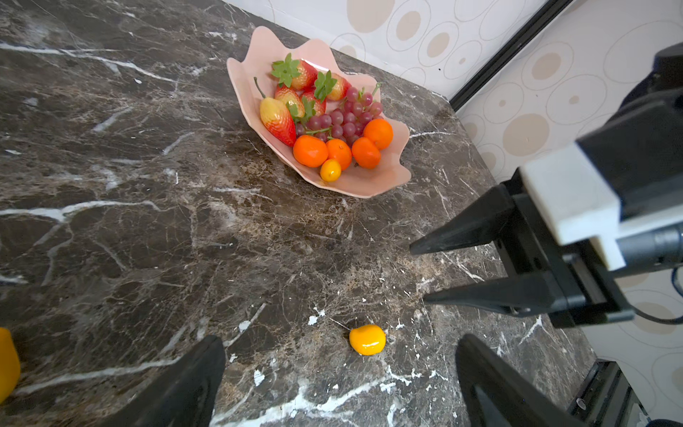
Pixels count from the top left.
* **the pale pink fruit bowl distance from lens:** 31.7 centimetres.
* **farther target (the small yellow fruit near column 331, row 169, the small oval yellow-orange fruit near column 366, row 337):** The small yellow fruit.
* **the small oval yellow-orange fruit near column 366, row 337 longest dimension:** 3.7 centimetres.
